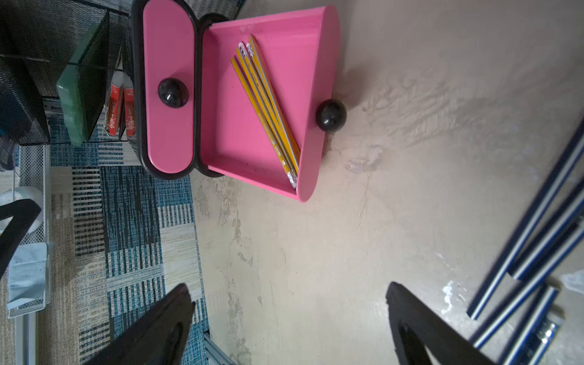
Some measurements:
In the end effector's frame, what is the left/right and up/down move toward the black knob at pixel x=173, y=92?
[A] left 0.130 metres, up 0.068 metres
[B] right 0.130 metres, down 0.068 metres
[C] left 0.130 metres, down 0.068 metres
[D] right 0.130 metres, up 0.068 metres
[A]
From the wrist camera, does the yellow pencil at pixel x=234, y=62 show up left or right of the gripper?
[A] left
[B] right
[A]
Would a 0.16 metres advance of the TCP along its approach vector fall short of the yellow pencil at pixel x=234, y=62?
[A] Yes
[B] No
[A]
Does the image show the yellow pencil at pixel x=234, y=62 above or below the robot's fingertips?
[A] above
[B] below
[A]
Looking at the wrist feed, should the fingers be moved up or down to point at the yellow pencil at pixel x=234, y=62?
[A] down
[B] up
[B]
